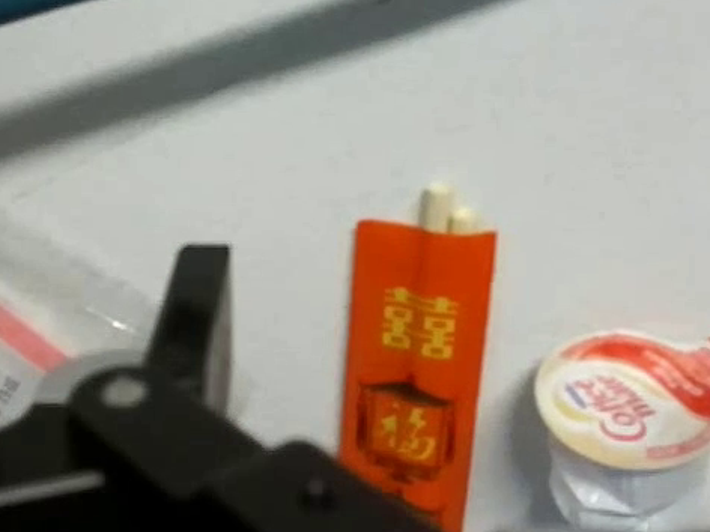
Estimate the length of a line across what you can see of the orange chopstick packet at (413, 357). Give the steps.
Physical size ≈ 2.8 cm
Endpoints: (347, 351), (483, 364)
Size in the image = sqrt((483 - 347)^2 + (364 - 351)^2) = 137 px
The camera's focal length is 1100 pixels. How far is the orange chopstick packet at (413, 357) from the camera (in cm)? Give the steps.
Distance from the camera = focal length * physical size / size in the image = 1100 * 2.8 / 137 = 22.5 cm
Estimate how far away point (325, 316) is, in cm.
22.6
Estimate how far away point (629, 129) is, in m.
0.205
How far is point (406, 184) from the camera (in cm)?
21.4
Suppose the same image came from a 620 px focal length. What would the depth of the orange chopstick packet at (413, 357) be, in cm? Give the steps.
Distance from the camera = focal length * physical size / size in the image = 620 * 2.8 / 137 = 12.7 cm
